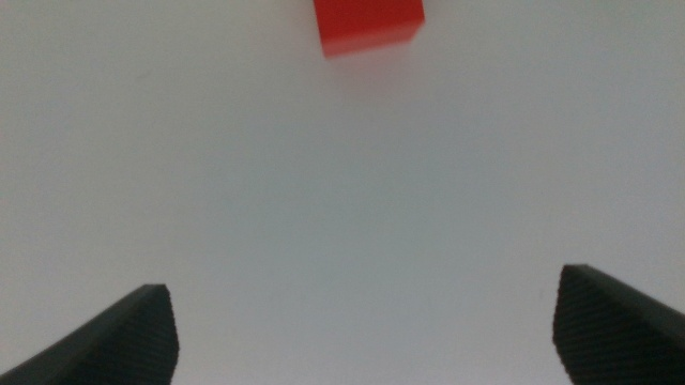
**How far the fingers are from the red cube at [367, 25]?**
0.151 meters

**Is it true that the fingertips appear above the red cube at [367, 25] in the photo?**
no

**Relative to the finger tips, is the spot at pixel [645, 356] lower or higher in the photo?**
lower

